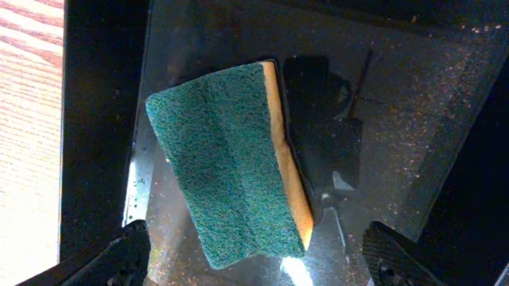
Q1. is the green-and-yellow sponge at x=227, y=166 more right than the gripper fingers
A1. Nope

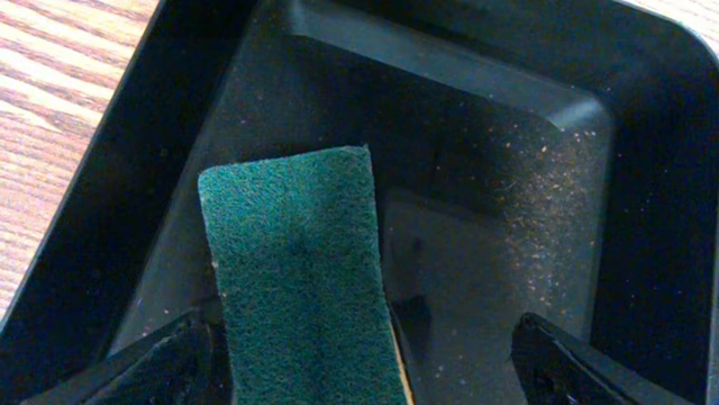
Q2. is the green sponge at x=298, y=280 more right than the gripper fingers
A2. Nope

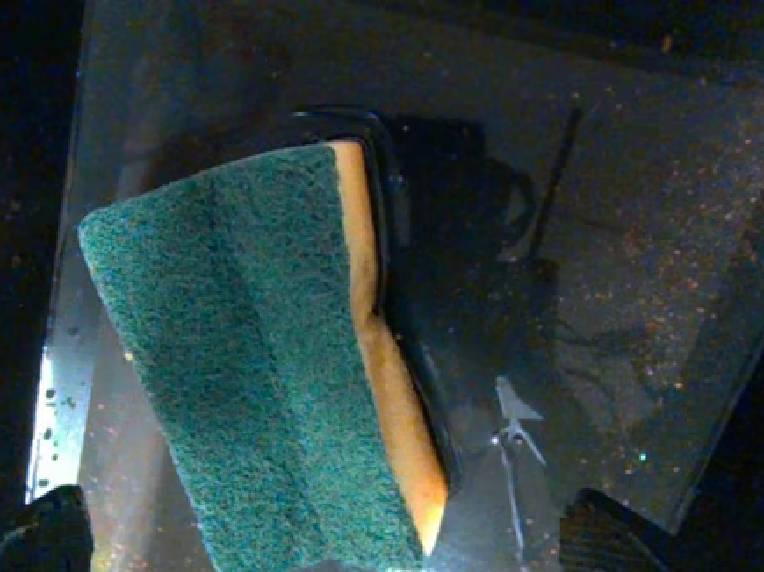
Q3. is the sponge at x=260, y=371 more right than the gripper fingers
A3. Nope

